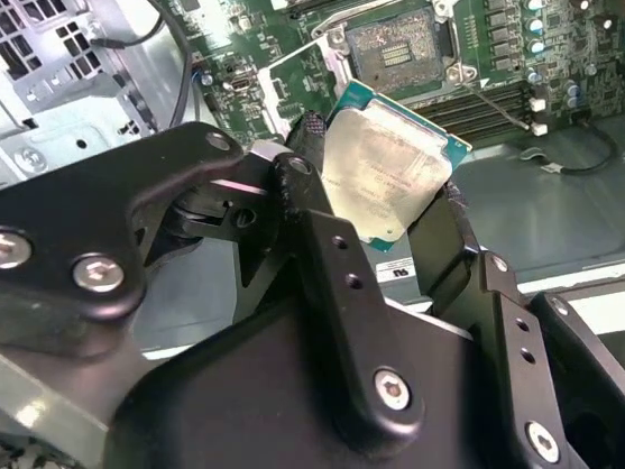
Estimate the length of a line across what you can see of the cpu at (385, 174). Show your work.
Actual size ≈ 4.1 cm
Endpoints: (325, 140), (430, 200)
Size in pixels = √((430 - 325)² + (200 - 140)²) = 121 px
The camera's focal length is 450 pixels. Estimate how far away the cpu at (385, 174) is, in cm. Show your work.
Depth = focal length × actual size / size in pixels = 450 × 4.1 / 121 = 15.2 cm
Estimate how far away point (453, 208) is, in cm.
14.1
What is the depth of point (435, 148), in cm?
14.0
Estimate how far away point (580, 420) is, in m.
0.093
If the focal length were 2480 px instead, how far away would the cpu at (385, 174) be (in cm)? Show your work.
Depth = focal length × actual size / size in pixels = 2480 × 4.1 / 121 = 84.0 cm
